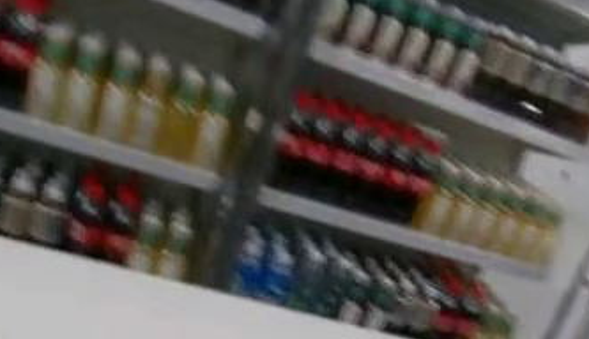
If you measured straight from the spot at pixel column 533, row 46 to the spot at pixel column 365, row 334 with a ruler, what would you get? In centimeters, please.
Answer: 116.2 cm.
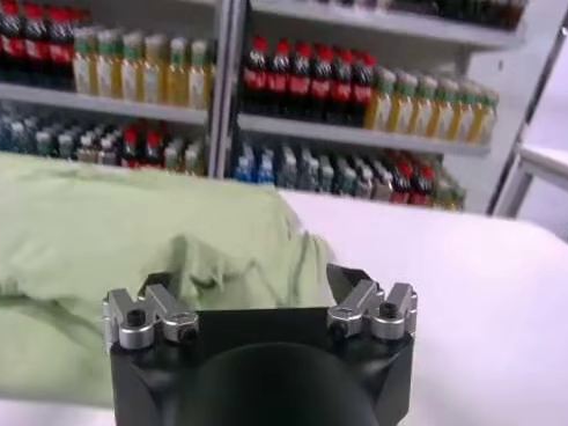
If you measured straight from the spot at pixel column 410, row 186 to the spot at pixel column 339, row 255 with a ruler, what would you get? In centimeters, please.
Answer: 109.4 cm.
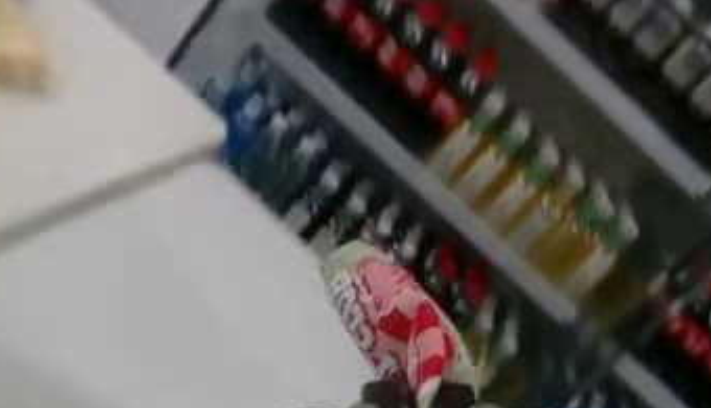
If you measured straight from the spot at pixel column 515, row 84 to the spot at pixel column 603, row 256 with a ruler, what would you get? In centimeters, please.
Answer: 46.0 cm.
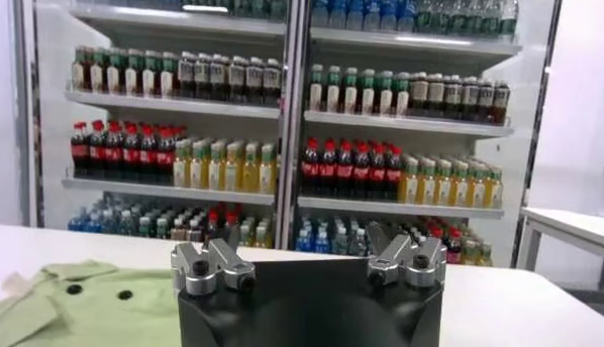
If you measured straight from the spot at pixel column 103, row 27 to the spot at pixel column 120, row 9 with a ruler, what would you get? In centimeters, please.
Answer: 18.4 cm.
